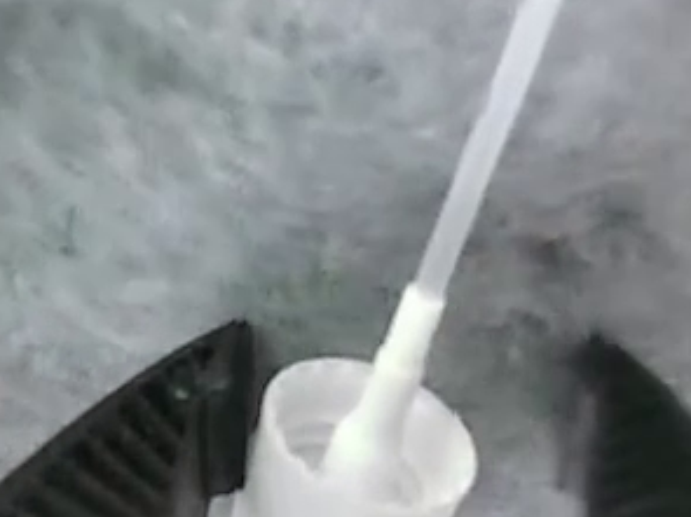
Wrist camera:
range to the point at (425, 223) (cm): 12.2
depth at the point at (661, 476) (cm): 10.3
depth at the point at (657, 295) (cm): 12.4
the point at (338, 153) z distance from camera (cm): 11.9
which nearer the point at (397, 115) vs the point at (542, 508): point at (397, 115)
